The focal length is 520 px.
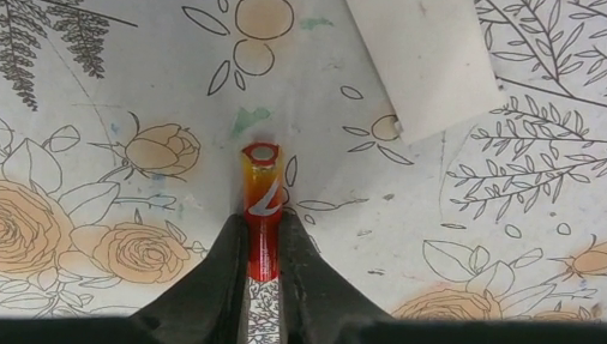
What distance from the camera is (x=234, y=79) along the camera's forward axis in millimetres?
121

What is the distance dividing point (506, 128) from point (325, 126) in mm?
47

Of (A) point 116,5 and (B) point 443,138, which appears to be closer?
(A) point 116,5

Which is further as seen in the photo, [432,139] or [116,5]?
[432,139]

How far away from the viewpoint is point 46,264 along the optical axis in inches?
6.06

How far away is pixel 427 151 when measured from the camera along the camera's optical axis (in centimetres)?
13.9

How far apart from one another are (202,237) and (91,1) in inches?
2.89

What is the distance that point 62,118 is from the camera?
123mm

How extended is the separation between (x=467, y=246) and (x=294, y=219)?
0.060 metres

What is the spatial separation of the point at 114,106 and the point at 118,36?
18 mm

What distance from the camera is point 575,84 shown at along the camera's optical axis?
0.427 ft

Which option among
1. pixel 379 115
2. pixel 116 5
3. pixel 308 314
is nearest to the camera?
pixel 308 314

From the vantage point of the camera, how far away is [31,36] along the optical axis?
0.361 feet

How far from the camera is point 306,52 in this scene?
0.119m

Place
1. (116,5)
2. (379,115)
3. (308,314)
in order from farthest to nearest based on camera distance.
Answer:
(379,115) > (116,5) > (308,314)

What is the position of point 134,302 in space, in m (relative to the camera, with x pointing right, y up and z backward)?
(-0.056, -0.043, -0.168)

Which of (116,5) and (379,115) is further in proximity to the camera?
(379,115)

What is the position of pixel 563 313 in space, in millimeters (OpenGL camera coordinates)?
(91, -50, -188)

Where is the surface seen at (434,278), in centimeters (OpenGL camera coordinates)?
(4.2, -3.4, -17.1)

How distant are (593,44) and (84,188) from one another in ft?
0.433

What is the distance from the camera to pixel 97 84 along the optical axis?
119mm

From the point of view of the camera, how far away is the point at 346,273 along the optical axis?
0.166 m

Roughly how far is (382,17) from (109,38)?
0.196 feet
